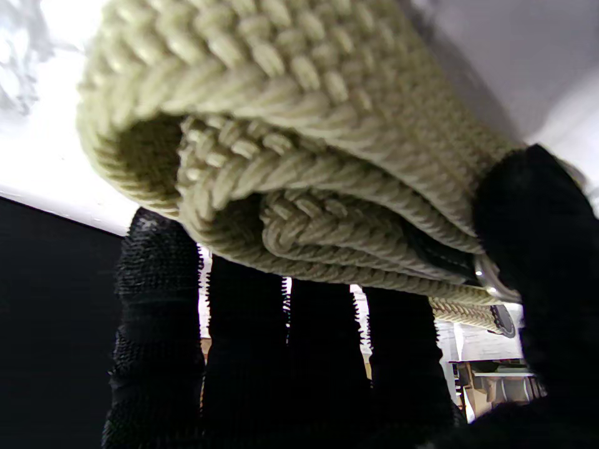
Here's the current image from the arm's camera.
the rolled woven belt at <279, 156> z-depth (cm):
6.2
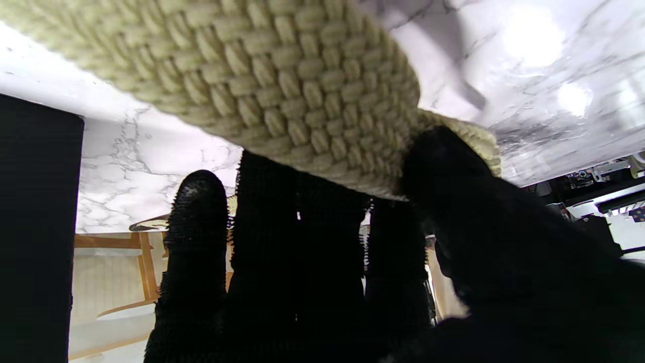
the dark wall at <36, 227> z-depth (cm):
13.8
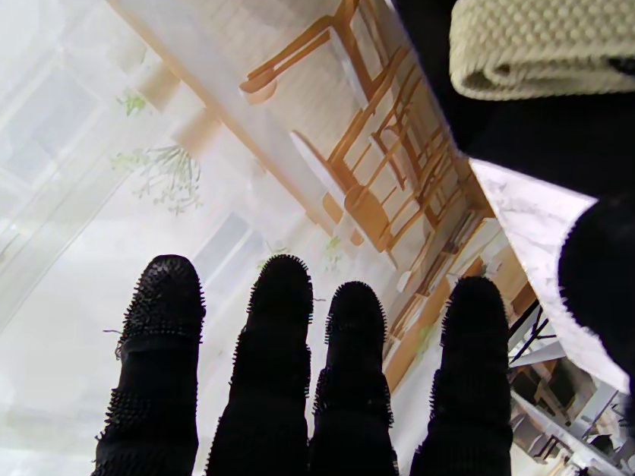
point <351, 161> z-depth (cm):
61.4
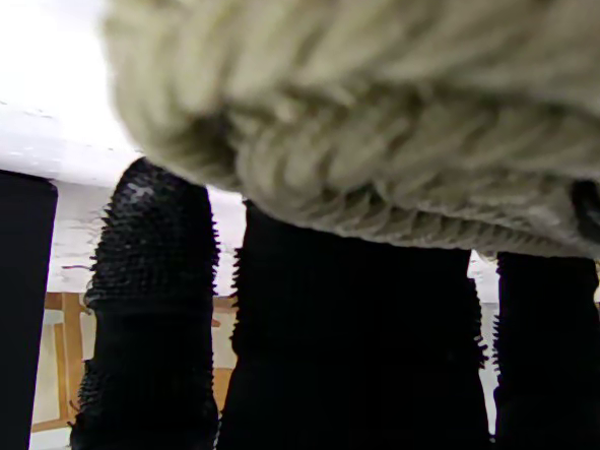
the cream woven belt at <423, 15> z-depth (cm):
4.9
